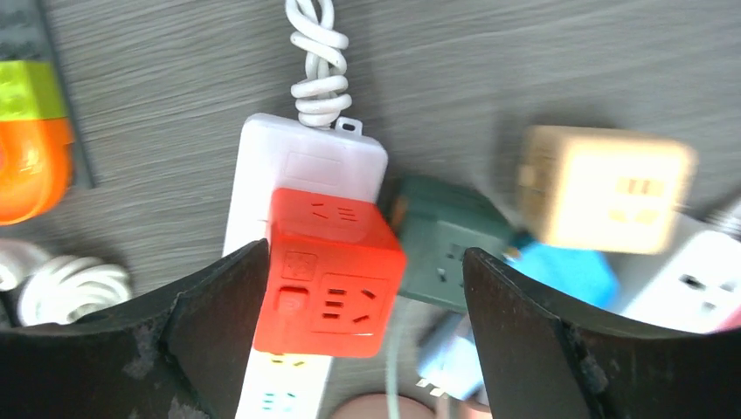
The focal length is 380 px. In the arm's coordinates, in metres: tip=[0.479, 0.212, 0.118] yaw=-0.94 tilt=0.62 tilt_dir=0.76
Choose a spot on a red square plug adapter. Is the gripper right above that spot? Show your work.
Red square plug adapter: at (338, 259)
Going straight down, the gripper lands at: (367, 245)
Offset right in the picture ≈ -0.011 m
Offset up in the picture ≈ -0.005 m
Picture right, in the arm's axes = (cos(yaw), sin(yaw)) = (cos(-0.94), sin(-0.94)) = (0.590, -0.808)
Picture up, in the arm's axes = (-sin(yaw), cos(yaw)) = (0.808, 0.590)
Move = offset right × picture right + offset up × picture up = -0.011 × (0.590, -0.808) + (-0.005) × (0.808, 0.590) = (-0.011, 0.006) m
Target = tip + move = (0.479, 0.212) + (-0.011, 0.006) = (0.468, 0.218) m
Length of the move = √((-0.011)² + 0.006²) = 0.013 m
Lined up (within 0.02 m)? 0.013 < 0.02, so yes
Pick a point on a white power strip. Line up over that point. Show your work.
White power strip: at (325, 161)
Going straight down, the gripper lands at: (367, 245)
Offset right in the picture ≈ -0.025 m
Offset up in the picture ≈ 0.028 m
Picture right, in the arm's axes = (cos(yaw), sin(yaw)) = (cos(-0.94), sin(-0.94)) = (0.590, -0.808)
Picture up, in the arm's axes = (-sin(yaw), cos(yaw)) = (0.808, 0.590)
Move = offset right × picture right + offset up × picture up = -0.025 × (0.590, -0.808) + 0.028 × (0.808, 0.590) = (0.008, 0.037) m
Target = tip + move = (0.479, 0.212) + (0.008, 0.037) = (0.487, 0.249) m
Length of the move = √(0.008² + 0.037²) = 0.038 m
Lined up already (within 0.02 m)? 0.038 ≥ 0.02, so no
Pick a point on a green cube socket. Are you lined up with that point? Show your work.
Green cube socket: at (446, 218)
Going straight down, the gripper lands at: (367, 245)
Offset right in the picture ≈ 0.036 m
Offset up in the picture ≈ 0.001 m
Picture right, in the arm's axes = (cos(yaw), sin(yaw)) = (cos(-0.94), sin(-0.94)) = (0.590, -0.808)
Picture up, in the arm's axes = (-sin(yaw), cos(yaw)) = (0.808, 0.590)
Move = offset right × picture right + offset up × picture up = 0.036 × (0.590, -0.808) + 0.001 × (0.808, 0.590) = (0.022, -0.028) m
Target = tip + move = (0.479, 0.212) + (0.022, -0.028) = (0.501, 0.184) m
Length of the move = √(0.022² + (-0.028)²) = 0.036 m
Lined up (within 0.02 m)? 0.036 ≥ 0.02, so no
